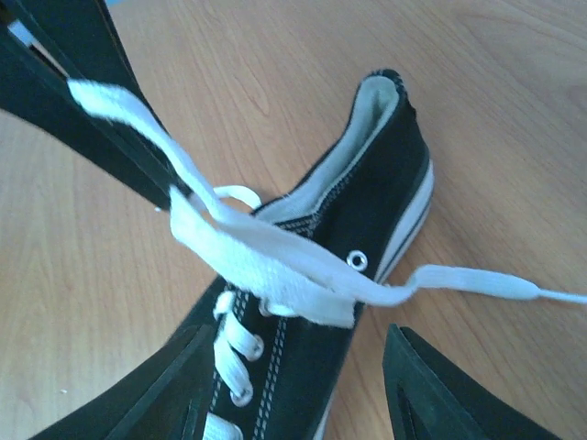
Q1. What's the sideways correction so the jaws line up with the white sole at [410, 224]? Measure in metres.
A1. right by 0.056 m

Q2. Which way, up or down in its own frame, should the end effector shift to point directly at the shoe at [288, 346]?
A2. down

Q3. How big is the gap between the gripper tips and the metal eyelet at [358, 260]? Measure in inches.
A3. ~2.7 in

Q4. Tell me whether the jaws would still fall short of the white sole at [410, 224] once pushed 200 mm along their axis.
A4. nope

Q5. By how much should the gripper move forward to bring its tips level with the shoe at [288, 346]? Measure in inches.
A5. ~1.4 in

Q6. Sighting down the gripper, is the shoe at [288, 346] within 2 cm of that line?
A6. nope

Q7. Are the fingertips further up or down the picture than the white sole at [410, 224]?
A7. down

